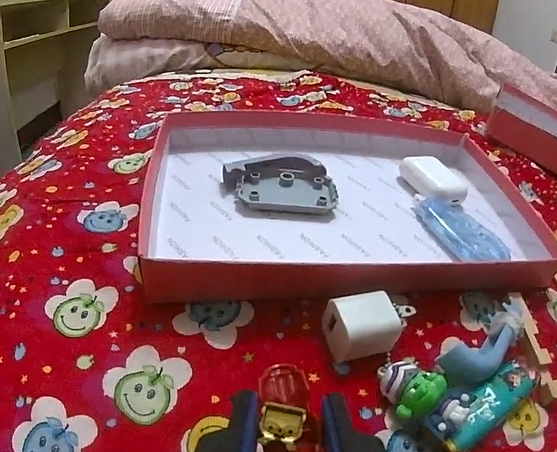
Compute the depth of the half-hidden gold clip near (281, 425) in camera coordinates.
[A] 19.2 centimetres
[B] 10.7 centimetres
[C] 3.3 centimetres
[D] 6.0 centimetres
B
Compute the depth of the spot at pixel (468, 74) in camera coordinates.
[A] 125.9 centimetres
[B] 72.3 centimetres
B
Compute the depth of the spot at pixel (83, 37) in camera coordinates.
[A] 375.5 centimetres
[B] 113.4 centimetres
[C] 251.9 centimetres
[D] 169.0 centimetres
D
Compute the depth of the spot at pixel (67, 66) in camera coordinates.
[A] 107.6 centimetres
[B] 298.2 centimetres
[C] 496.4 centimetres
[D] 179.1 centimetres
D
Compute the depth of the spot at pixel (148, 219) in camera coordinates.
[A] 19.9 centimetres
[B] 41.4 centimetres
A
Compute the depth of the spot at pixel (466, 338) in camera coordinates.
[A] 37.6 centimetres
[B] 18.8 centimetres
B
